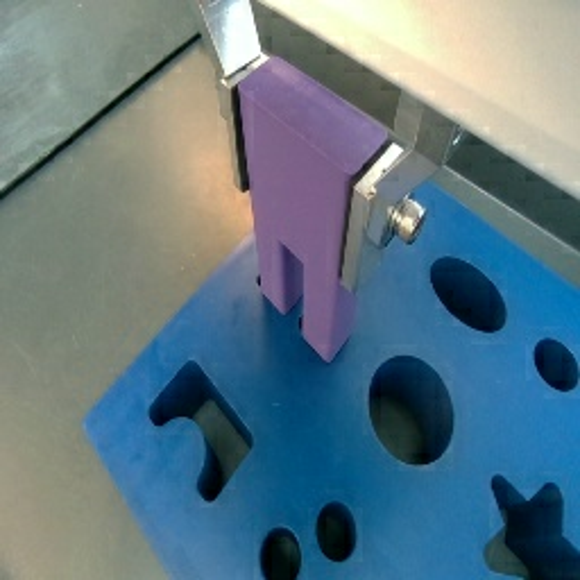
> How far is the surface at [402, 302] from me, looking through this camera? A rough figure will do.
In this image, the depth of the surface at [402, 302] is roughly 20 centimeters.
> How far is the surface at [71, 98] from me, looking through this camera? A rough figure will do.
In this image, the depth of the surface at [71, 98] is roughly 33 centimeters.
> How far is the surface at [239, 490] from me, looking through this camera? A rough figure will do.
In this image, the depth of the surface at [239, 490] is roughly 16 centimeters.
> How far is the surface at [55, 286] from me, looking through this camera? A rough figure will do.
In this image, the depth of the surface at [55, 286] is roughly 27 centimeters.
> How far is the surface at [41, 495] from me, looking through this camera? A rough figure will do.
In this image, the depth of the surface at [41, 495] is roughly 21 centimeters.
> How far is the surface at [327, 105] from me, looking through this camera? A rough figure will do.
In this image, the depth of the surface at [327, 105] is roughly 12 centimeters.
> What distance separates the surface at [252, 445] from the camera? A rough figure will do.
In this image, the depth of the surface at [252, 445] is roughly 18 centimeters.
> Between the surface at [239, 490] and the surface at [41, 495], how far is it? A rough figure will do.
The segment joining the surface at [41, 495] and the surface at [239, 490] has a length of 14 centimeters.
